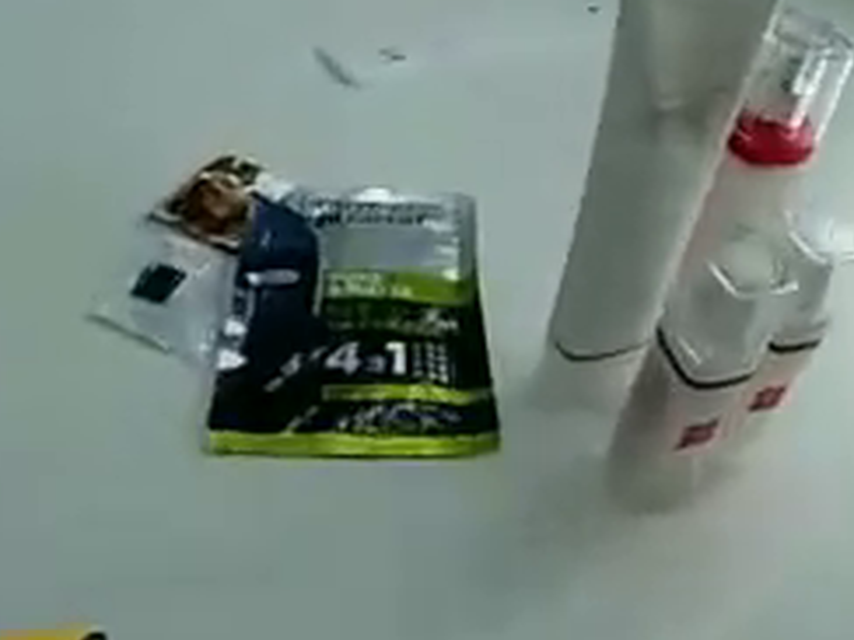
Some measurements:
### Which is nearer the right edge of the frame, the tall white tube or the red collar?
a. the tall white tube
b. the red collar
b

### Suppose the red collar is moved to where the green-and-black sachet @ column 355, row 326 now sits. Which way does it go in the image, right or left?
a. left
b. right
a

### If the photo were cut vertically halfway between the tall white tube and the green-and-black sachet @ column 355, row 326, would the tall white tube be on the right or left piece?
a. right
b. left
a

